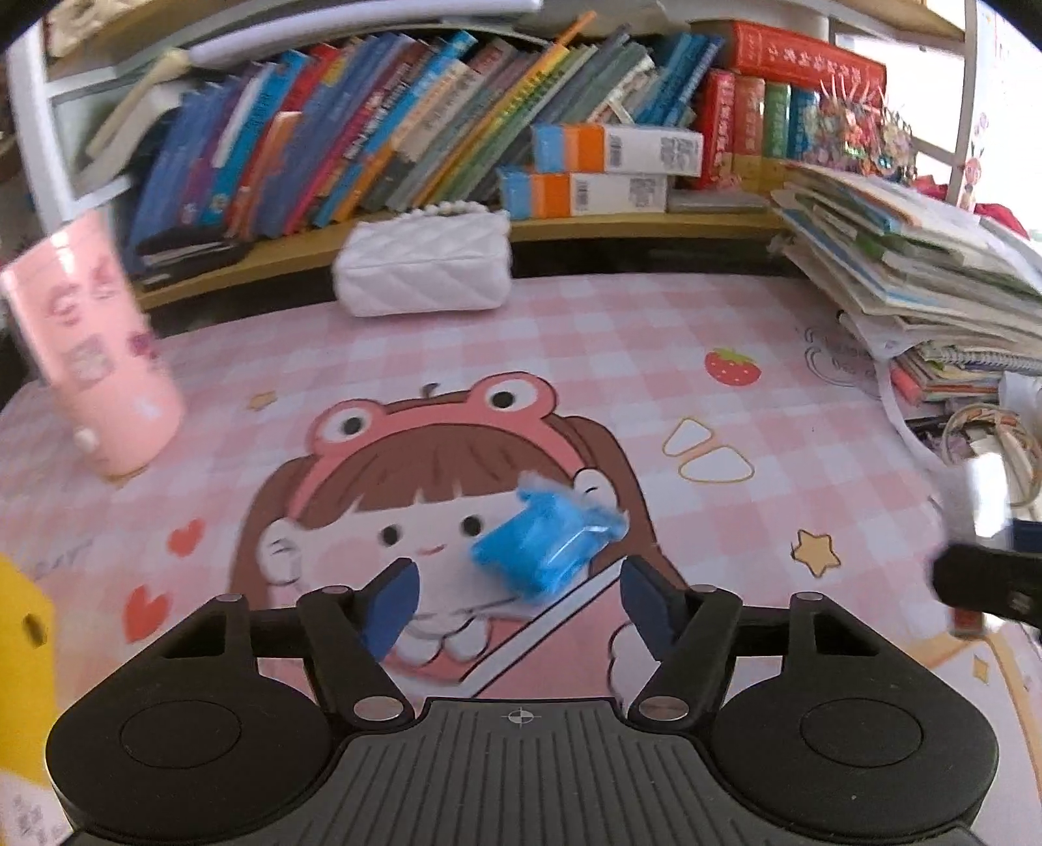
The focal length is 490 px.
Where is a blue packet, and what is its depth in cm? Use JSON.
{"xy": [544, 545], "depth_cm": 17.5}
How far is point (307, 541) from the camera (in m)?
0.206
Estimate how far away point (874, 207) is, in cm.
20.8
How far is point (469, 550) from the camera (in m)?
0.201
